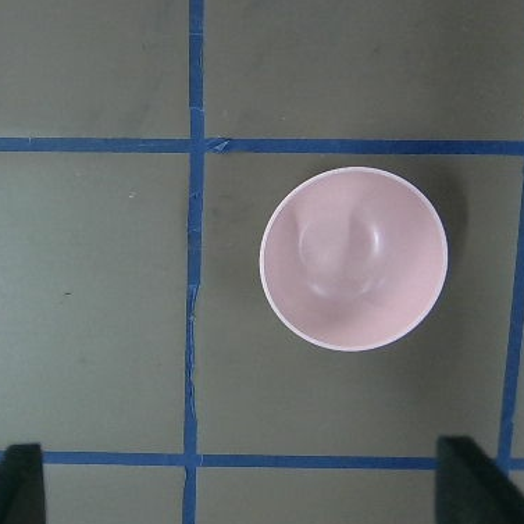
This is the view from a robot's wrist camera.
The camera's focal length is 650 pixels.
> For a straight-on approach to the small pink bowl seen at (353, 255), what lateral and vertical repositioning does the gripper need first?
Slide 10.3cm to the right and 0.4cm up.
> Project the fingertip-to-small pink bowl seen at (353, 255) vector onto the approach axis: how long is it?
Roughly 30.0cm.
